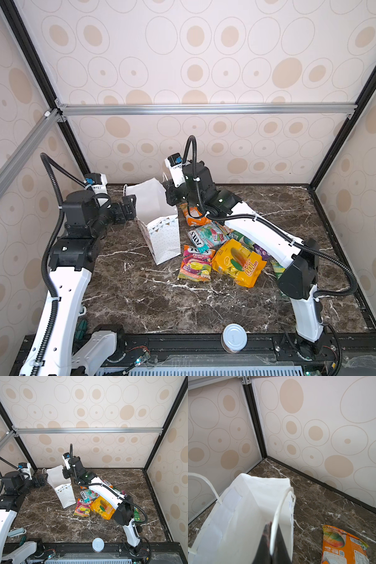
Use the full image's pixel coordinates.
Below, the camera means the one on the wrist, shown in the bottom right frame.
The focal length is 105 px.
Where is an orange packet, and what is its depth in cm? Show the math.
Pixel: (344, 545)
Endpoints: (322, 544), (367, 544)
Span in pixels = 367 - 322 = 45 px
Actual span ≈ 13.9 cm
Distance from the camera = focal length · actual span / span in pixels = 105 · 13.9 / 45 = 32.4 cm
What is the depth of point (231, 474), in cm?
61.8
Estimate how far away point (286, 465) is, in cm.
63.1
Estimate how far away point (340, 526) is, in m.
0.376
